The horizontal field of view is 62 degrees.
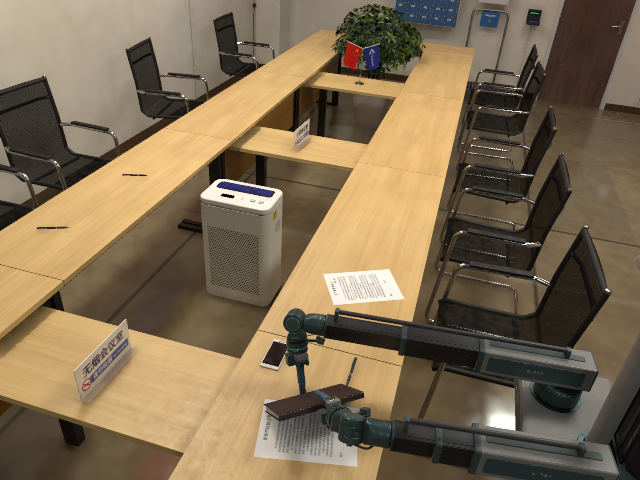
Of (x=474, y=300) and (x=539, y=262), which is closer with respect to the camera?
(x=474, y=300)

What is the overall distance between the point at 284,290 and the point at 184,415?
0.65m

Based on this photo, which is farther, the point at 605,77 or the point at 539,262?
the point at 605,77

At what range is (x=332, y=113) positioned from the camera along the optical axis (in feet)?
20.56

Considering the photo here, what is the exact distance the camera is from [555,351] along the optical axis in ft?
5.14

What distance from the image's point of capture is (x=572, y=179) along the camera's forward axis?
5.09 m

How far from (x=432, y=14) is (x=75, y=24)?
4470mm

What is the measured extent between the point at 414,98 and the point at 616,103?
156.50 inches

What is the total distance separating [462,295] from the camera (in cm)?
345.7

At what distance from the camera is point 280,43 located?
24.370 feet

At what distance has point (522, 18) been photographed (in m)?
6.75

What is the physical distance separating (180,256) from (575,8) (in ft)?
19.06

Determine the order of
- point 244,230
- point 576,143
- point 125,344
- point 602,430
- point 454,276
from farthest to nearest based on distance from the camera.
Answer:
point 576,143
point 244,230
point 454,276
point 125,344
point 602,430

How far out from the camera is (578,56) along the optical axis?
6.79 m

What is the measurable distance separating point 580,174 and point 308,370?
438.3 cm

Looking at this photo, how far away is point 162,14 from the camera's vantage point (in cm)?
517.6

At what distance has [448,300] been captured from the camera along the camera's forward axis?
8.705ft

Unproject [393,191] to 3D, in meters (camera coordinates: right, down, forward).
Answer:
(0.412, -0.272, 2.994)

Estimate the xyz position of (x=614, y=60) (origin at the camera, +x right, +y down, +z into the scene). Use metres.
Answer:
(3.696, -2.252, 6.701)

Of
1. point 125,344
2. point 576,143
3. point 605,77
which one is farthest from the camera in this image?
point 605,77

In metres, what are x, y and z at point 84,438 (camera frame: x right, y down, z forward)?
(-1.056, 0.890, 2.394)

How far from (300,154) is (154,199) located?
1141 mm

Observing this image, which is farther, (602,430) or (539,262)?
(539,262)
